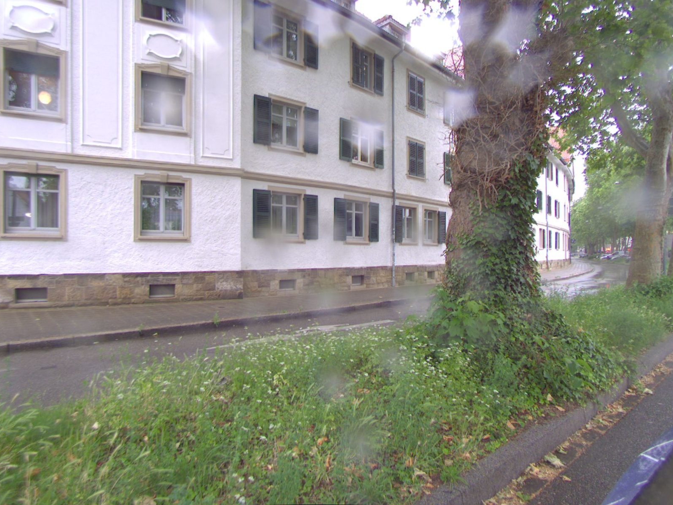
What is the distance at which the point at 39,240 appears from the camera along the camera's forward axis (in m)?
10.4

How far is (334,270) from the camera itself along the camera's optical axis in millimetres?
15340

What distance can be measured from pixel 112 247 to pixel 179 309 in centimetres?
269

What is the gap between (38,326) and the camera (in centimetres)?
809

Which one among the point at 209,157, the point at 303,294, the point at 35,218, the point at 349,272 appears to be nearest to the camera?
the point at 35,218

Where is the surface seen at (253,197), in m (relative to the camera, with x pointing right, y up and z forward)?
(-2.68, 1.71, 13.24)

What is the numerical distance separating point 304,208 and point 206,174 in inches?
142

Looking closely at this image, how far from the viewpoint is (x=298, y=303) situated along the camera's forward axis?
11925 millimetres

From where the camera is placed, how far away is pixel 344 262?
51.9 ft

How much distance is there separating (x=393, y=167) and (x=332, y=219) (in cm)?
425

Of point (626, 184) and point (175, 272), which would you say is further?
point (626, 184)

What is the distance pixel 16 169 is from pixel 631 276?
15.8 meters

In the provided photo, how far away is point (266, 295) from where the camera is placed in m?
13.4

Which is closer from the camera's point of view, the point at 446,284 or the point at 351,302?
the point at 446,284

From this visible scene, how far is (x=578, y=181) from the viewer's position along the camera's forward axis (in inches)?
2097

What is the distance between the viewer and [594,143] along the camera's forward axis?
1872cm

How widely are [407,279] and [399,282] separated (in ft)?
2.26

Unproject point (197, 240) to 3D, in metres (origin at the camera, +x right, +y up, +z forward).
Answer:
(-4.10, 0.34, 12.16)

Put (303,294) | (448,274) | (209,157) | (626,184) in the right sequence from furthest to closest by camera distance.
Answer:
(626,184) > (303,294) > (209,157) > (448,274)

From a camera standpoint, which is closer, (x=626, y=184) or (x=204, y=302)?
(x=204, y=302)

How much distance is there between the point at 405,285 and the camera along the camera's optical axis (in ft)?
58.7

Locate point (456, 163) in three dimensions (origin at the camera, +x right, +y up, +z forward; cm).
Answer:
(146, 105, 515)

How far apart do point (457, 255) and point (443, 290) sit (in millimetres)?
680
